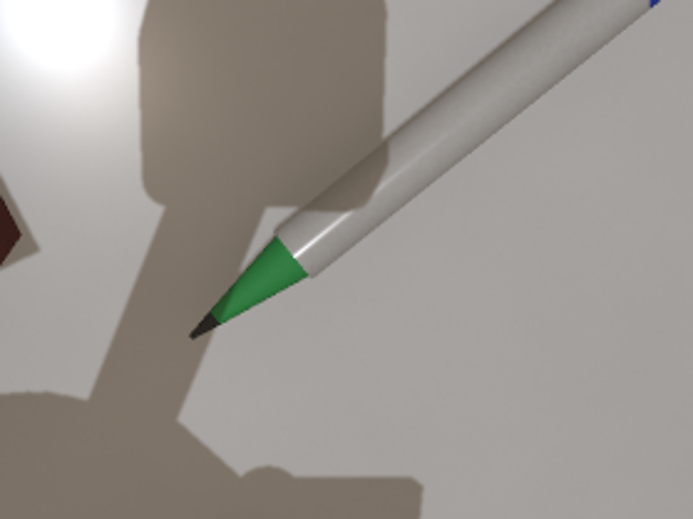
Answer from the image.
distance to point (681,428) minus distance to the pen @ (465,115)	0.034 metres
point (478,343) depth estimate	0.172 metres
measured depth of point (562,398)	0.178 metres
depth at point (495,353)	0.173 metres
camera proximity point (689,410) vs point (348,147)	point (348,147)
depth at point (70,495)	0.161 metres
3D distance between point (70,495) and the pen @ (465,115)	0.098 metres
